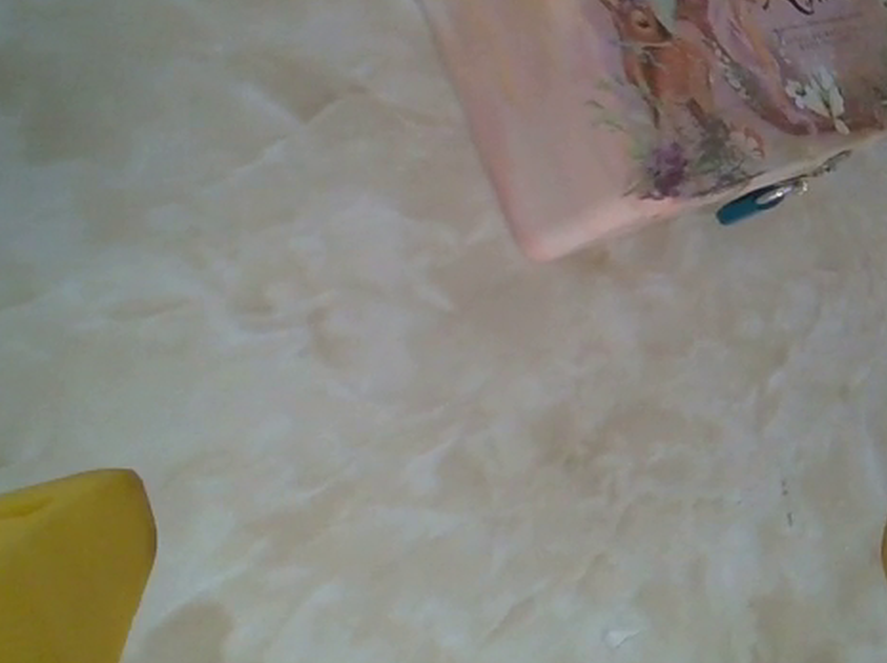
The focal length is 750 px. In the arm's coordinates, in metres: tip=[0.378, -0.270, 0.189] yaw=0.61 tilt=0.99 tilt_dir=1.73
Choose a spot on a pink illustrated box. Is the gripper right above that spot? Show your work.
Pink illustrated box: pixel (674, 16)
Spot straight below the gripper: (208, 534)
Offset right in the picture ≈ 0.119 m
Offset up in the picture ≈ 0.183 m
Picture right, in the arm's axes = (cos(yaw), sin(yaw)) = (cos(0.61), sin(0.61)) = (0.820, 0.573)
Picture up, in the arm's axes = (-sin(yaw), cos(yaw)) = (-0.573, 0.820)
Move = offset right × picture right + offset up × picture up = 0.119 × (0.820, 0.573) + 0.183 × (-0.573, 0.820) = (-0.007, 0.218) m
Target = tip + move = (0.378, -0.270) + (-0.007, 0.218) = (0.371, -0.052) m
Length of the move = √((-0.007)² + 0.218²) = 0.218 m
Lined up (within 0.02 m)? 0.218 ≥ 0.02, so no
